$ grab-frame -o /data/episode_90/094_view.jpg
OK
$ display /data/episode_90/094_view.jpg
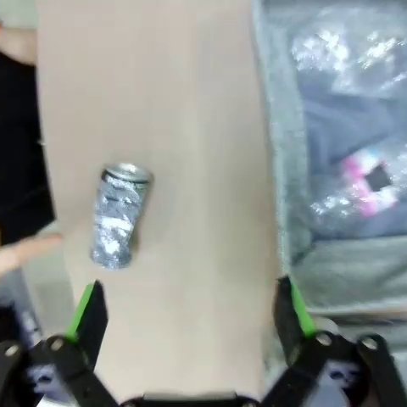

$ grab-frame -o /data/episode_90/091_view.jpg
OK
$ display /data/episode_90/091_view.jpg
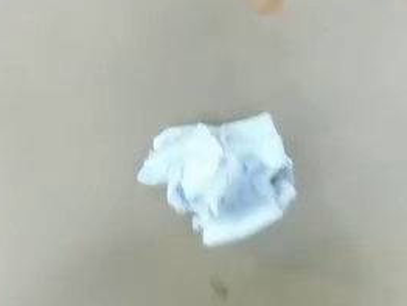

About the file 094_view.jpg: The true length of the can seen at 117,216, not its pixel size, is twelve centimetres.
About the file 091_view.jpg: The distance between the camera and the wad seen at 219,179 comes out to twenty-two centimetres.
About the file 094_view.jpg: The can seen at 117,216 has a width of five centimetres.
